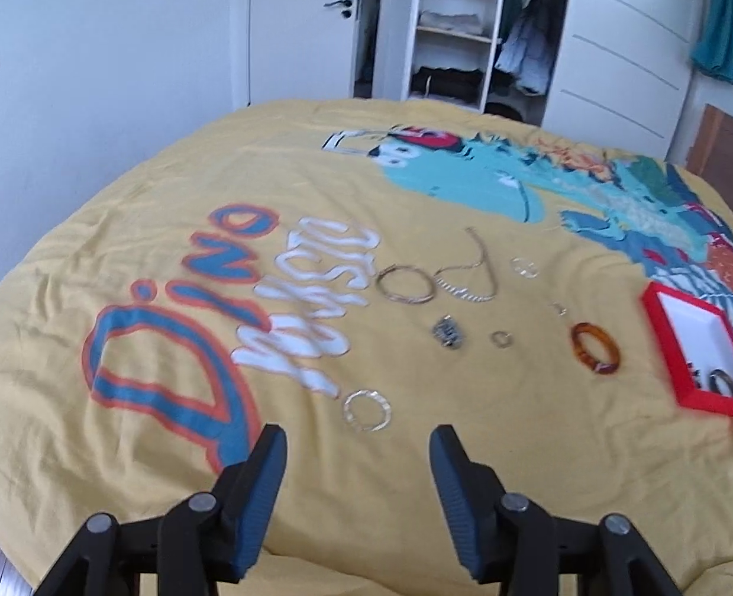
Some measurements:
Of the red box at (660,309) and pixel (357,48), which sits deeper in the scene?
Pixel (357,48)
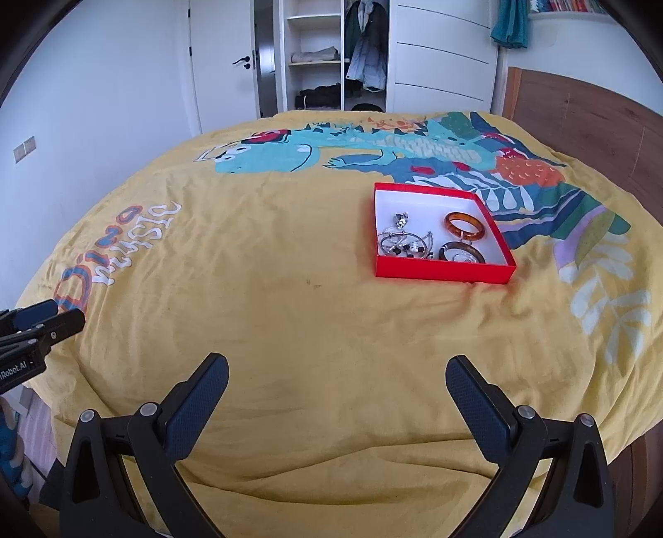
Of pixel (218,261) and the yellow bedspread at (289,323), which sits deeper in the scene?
Pixel (218,261)
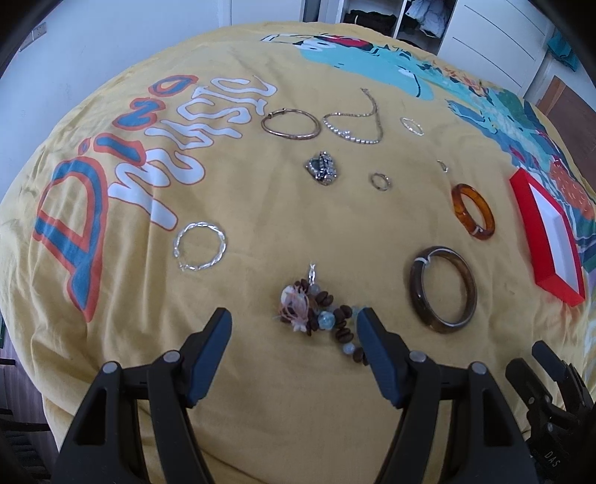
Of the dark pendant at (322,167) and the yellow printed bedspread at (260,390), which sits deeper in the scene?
The dark pendant
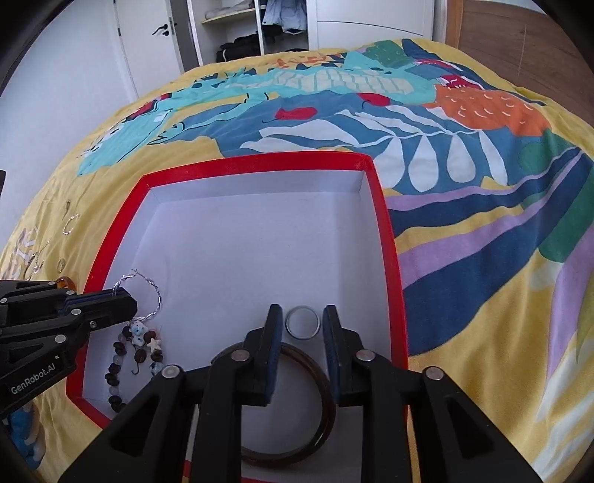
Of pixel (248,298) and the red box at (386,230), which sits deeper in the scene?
Pixel (248,298)
